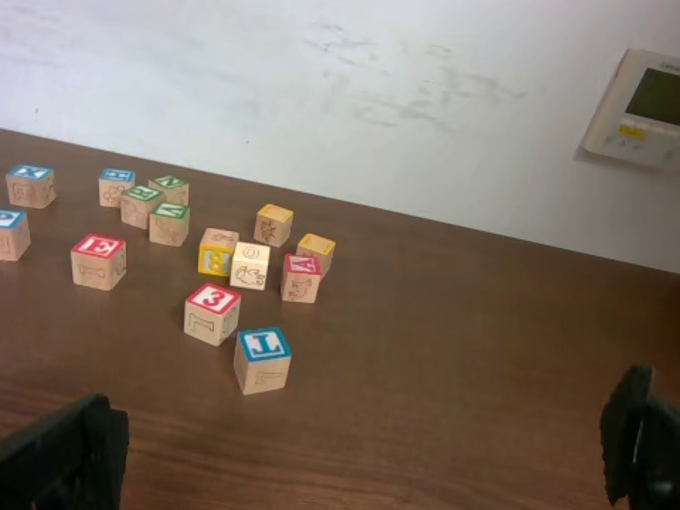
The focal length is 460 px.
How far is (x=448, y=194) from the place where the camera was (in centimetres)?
62.2

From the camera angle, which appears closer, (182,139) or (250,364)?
(250,364)

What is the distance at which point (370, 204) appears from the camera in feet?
2.07

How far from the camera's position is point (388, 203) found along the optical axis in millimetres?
629

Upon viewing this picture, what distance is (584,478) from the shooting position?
313mm

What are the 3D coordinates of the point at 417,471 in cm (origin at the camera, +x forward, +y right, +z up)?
(28.9, 4.9, -13.6)

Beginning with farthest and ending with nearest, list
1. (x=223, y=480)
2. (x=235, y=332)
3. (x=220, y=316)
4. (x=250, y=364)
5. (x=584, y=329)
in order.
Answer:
(x=584, y=329)
(x=235, y=332)
(x=220, y=316)
(x=250, y=364)
(x=223, y=480)

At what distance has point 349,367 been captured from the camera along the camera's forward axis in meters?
0.35

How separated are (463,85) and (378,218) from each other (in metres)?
0.19

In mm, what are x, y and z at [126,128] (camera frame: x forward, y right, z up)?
(581, -271, 161)

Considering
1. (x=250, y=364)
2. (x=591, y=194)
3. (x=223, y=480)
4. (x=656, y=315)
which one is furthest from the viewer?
(x=591, y=194)

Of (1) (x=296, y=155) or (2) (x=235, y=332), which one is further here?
(1) (x=296, y=155)

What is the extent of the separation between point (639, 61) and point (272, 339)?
53.1 centimetres

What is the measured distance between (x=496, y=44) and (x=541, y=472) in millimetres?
451

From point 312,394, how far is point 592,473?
0.667ft

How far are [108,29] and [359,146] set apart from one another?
321 mm

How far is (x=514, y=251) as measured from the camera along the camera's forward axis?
0.61 metres

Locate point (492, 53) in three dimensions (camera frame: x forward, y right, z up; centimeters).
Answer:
(53.3, 17.8, 23.6)

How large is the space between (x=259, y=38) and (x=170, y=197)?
0.21 meters

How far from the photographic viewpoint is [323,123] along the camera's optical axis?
1.886 ft

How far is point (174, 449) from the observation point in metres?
0.26

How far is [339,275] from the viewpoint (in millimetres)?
463

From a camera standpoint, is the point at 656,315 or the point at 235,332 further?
the point at 656,315
